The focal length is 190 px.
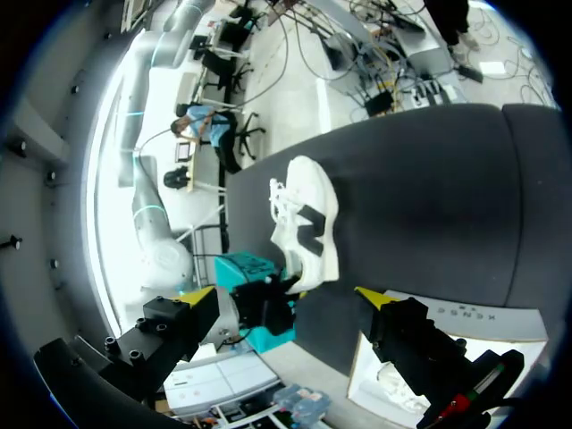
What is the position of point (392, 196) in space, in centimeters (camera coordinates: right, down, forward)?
(20.6, -4.7, 32.8)

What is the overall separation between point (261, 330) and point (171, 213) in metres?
2.932

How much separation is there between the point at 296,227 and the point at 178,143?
3.028 meters

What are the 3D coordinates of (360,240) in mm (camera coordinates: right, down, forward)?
(162, 46, 395)

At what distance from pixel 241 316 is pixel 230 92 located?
410.7 cm

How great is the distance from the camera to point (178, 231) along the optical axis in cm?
250.0

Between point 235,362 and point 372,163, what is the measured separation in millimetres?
3614

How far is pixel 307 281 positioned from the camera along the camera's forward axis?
375 millimetres

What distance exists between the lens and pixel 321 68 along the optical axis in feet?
4.374

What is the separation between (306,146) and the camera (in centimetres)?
51.6

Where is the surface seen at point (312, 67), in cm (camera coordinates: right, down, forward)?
(24.8, -152.8, 142.3)

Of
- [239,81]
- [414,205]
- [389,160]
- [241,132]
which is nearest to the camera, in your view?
[414,205]

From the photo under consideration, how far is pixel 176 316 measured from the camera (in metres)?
0.063

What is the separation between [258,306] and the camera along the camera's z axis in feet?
0.966

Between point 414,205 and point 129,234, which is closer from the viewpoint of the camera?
point 414,205

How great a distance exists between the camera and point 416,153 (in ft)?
0.906

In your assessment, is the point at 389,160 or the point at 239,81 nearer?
the point at 389,160

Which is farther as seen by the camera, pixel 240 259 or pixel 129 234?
pixel 129 234

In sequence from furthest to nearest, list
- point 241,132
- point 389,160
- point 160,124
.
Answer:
point 160,124
point 241,132
point 389,160

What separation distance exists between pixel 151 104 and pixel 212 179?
2032mm

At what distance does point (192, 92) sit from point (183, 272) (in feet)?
13.229

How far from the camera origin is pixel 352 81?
2.781ft

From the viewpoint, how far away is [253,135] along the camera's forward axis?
2378 mm
